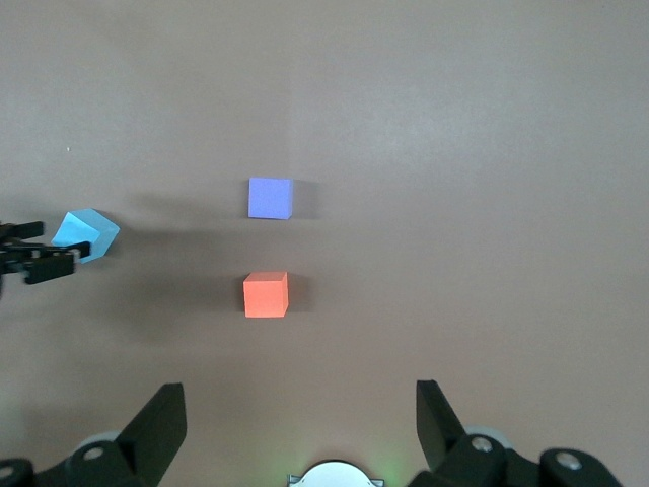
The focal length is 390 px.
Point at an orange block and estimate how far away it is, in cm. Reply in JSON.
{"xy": [265, 288], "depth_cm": 62.2}
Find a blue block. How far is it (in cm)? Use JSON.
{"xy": [84, 225], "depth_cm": 60.6}
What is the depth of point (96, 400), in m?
0.741
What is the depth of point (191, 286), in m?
0.689
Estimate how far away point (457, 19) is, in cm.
58.7
